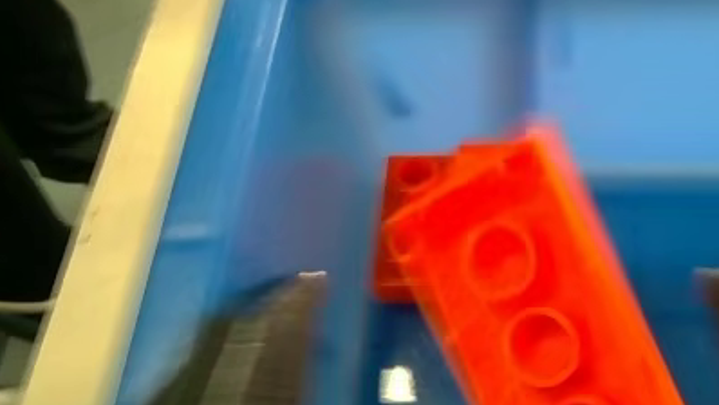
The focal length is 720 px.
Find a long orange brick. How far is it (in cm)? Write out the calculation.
Position in the image: (555, 358)
Opposite edges: (462, 389), (638, 304)
Apparent size = √((638 - 462)² + (389 - 304)²) = 195 px
True size ≈ 3.1 cm
Distance = focal length × true size / apparent size = 720 × 3.1 / 195 = 11.4 cm
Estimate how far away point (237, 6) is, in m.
0.116
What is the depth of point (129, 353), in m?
0.089
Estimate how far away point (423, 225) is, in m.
0.127
